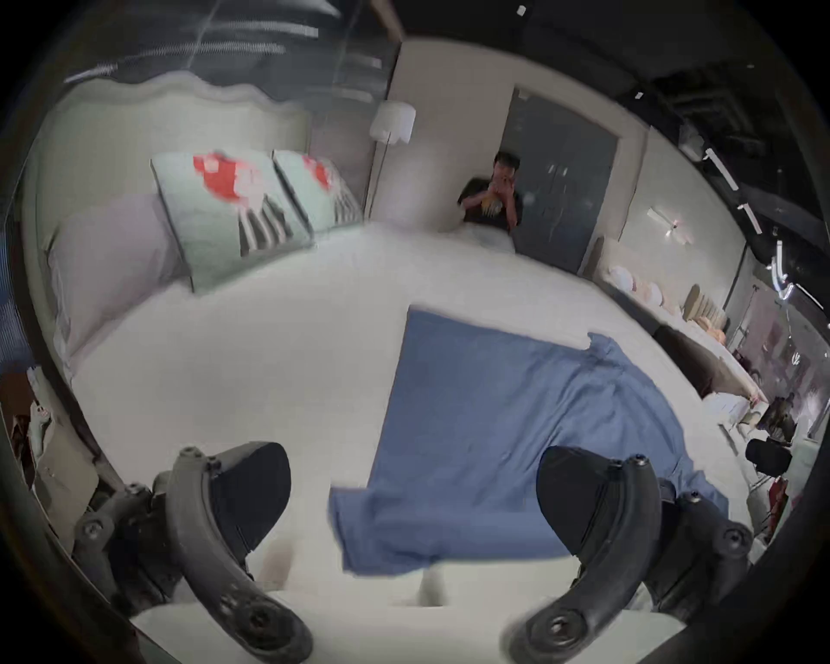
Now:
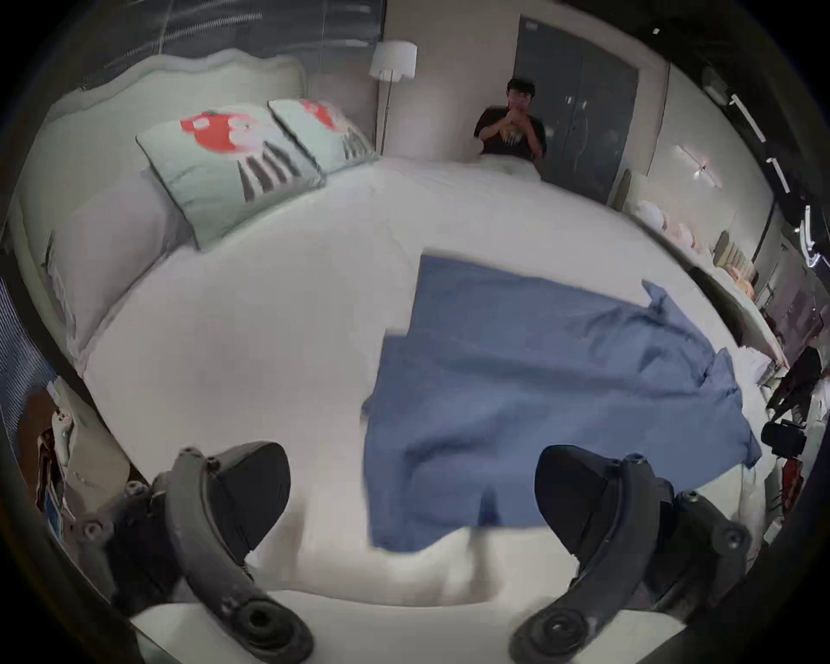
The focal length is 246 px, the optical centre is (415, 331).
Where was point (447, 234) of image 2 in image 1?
[415, 310]
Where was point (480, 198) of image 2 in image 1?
[452, 273]
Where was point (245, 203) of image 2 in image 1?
[240, 257]
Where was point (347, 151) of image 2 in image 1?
[338, 214]
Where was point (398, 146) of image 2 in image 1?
[384, 212]
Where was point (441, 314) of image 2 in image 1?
[401, 386]
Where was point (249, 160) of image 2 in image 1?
[249, 213]
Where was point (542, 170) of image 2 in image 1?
[517, 242]
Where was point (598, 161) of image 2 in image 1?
[572, 229]
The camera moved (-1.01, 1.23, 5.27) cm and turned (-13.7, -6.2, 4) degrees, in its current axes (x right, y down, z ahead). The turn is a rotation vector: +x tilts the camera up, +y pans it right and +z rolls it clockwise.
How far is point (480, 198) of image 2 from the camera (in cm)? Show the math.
Match in image 1: (452, 273)
Lens distortion: too large to triangulate
Depth by eye ≈ 60.2 cm
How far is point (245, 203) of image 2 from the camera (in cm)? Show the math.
Match in image 1: (240, 257)
Lens distortion: too large to triangulate
Depth by eye ≈ 37.4 cm
